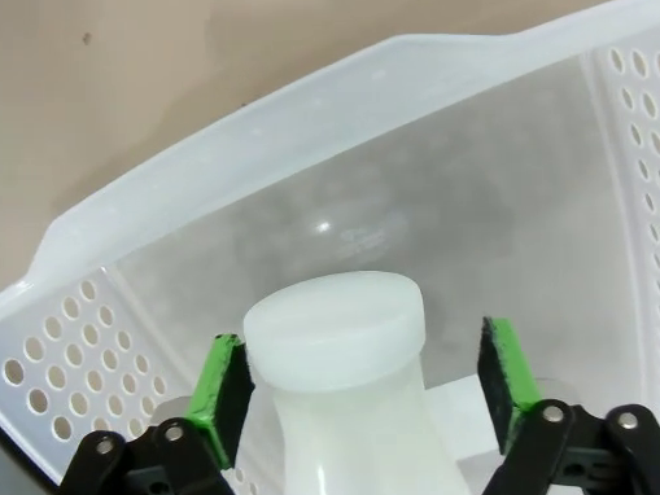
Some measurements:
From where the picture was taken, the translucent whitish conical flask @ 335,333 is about 12.2 cm away.
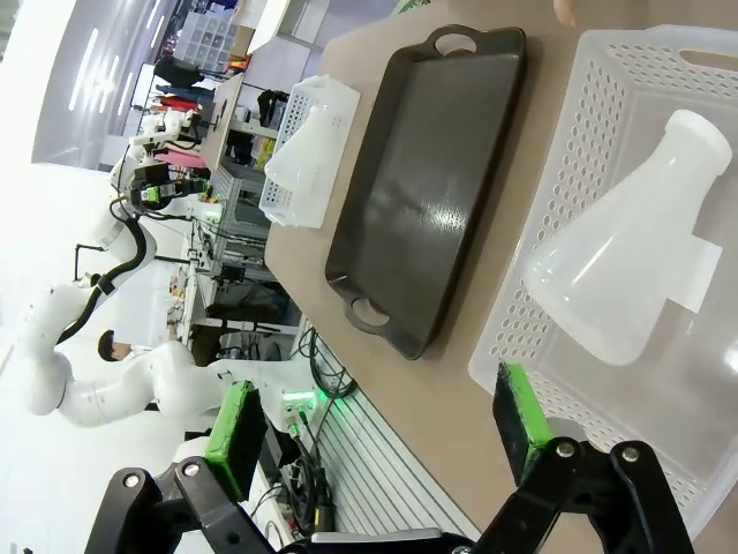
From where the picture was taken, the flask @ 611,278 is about 23.2 cm away.
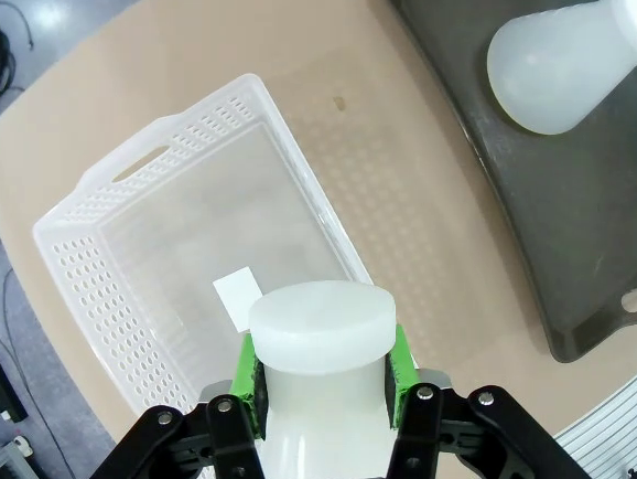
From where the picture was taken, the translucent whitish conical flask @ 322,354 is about 11.6 cm away.
